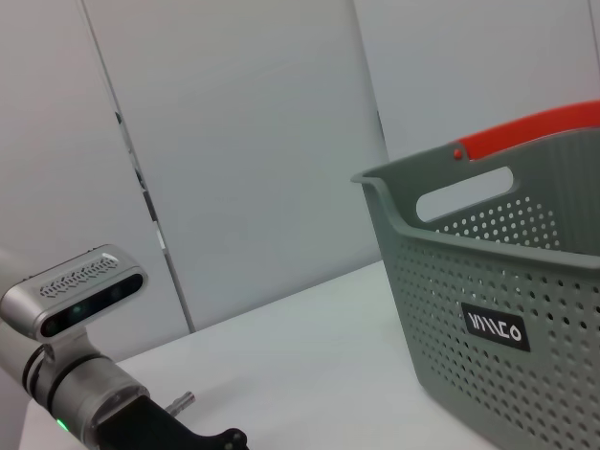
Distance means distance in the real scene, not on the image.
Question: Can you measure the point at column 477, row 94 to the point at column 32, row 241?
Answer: 599 mm.

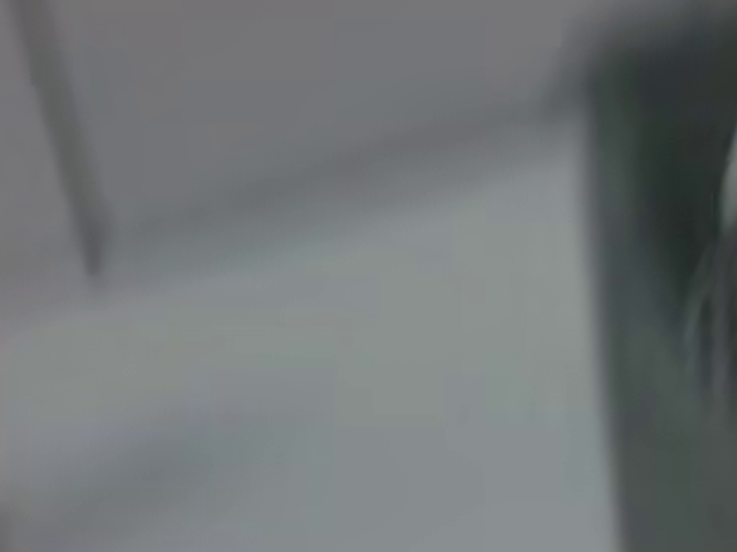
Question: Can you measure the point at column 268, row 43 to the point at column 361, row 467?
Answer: 298 mm.

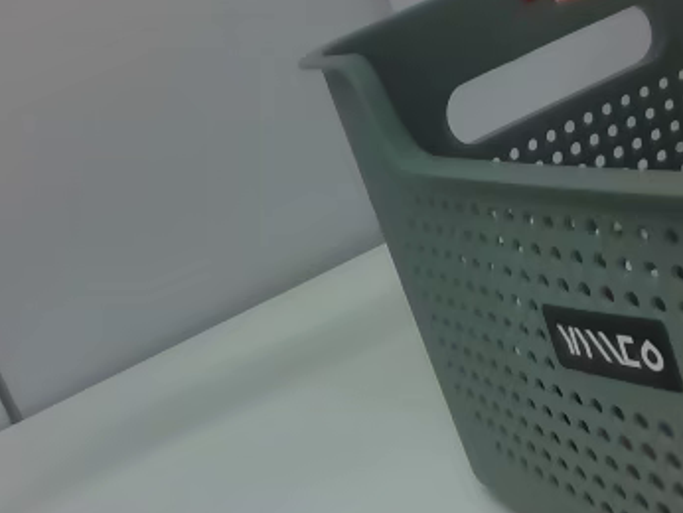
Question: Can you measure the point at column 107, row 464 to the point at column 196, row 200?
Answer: 245 mm.

